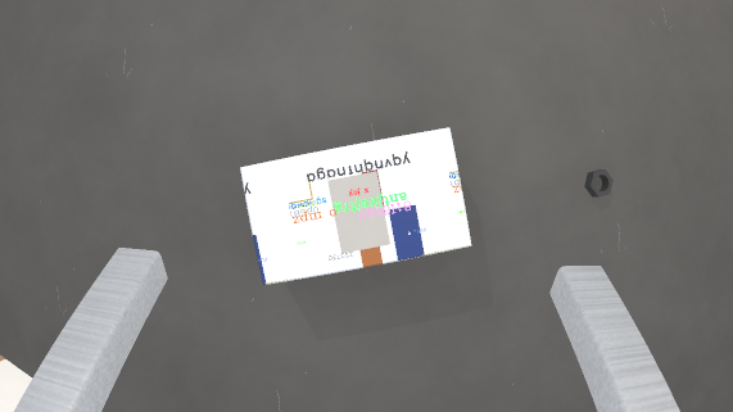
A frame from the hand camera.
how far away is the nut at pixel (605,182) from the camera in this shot 24.5 centimeters
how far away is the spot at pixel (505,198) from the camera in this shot 24.8 centimeters
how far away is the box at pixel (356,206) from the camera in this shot 20.5 centimeters
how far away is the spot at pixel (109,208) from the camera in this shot 24.4 centimeters
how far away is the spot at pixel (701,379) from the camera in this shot 25.5 centimeters
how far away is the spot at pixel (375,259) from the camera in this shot 20.6 centimeters
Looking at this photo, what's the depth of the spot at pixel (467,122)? 24.6 centimeters
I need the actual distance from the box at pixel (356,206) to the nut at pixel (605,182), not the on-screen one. 16.5 centimeters
